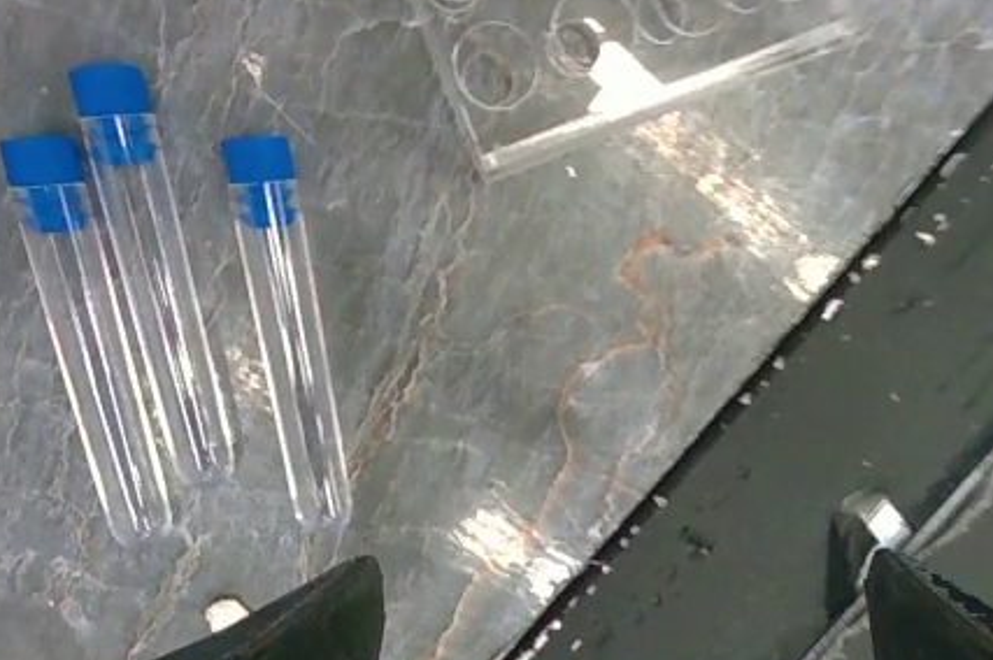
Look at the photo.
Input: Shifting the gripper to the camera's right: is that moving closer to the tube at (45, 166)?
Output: No
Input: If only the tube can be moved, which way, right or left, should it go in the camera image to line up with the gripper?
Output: Right
